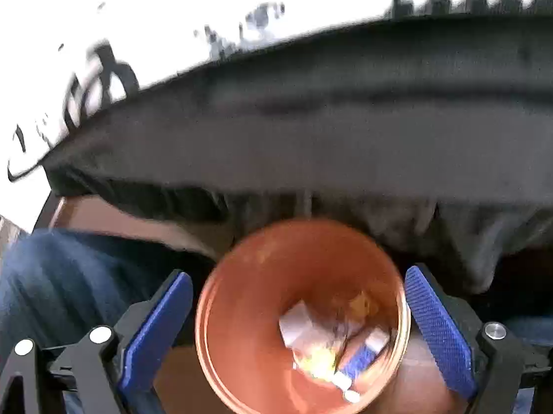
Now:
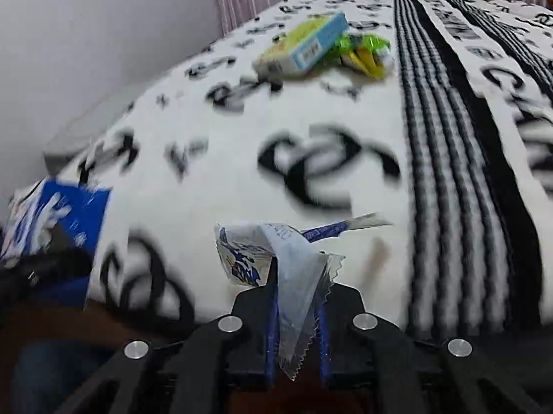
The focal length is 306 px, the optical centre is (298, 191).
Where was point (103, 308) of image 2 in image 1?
[67, 150]
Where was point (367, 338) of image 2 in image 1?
on the gripper
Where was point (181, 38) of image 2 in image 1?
out of view
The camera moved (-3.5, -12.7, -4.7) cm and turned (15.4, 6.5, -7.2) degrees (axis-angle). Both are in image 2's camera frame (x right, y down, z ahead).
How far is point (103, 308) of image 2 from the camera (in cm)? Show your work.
Match in image 1: (67, 150)
Lens distortion: too large to triangulate
Estimated depth ≈ 24.6 cm
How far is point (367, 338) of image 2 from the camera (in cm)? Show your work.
Match in image 1: it moves with the camera, so can't triangulate
Estimated depth ≈ 7.0 cm
